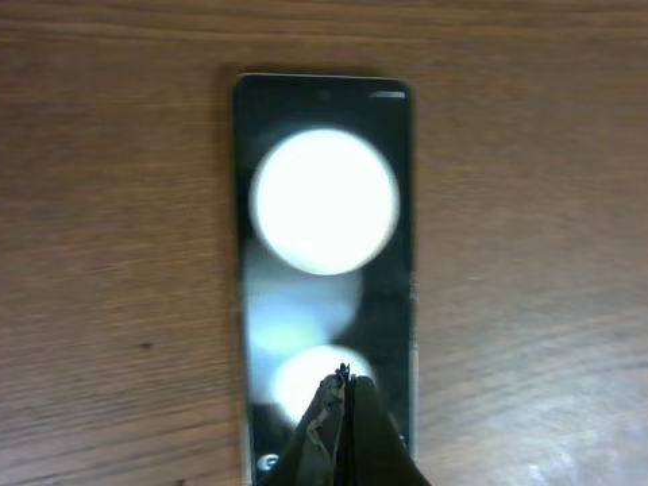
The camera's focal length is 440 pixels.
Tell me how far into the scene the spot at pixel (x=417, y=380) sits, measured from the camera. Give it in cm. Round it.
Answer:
Roughly 19 cm.
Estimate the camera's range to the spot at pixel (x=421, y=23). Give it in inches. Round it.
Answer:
It's about 7 in away.
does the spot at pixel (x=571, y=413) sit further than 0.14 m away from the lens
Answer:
Yes
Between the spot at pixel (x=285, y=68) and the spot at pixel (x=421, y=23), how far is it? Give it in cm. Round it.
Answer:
Estimated: 6 cm.
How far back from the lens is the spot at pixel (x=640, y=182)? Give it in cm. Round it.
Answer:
20 cm from the camera.
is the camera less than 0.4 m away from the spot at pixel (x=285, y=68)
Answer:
Yes
